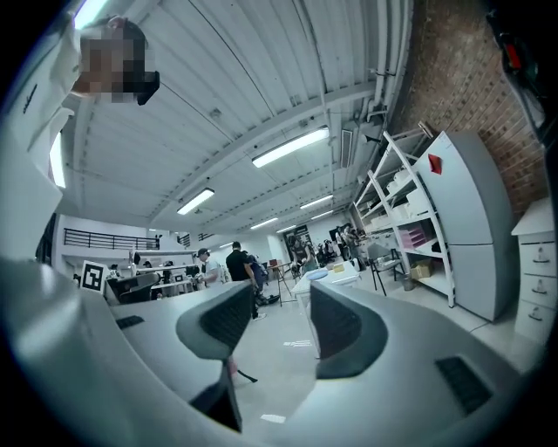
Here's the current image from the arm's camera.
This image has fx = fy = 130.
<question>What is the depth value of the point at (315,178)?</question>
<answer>338.1cm.</answer>
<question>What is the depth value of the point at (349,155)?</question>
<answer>251.4cm.</answer>
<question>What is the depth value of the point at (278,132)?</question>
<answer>195.4cm.</answer>
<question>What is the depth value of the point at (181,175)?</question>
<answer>216.4cm.</answer>
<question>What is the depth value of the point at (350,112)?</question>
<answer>174.4cm.</answer>
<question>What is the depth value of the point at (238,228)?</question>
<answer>525.0cm.</answer>
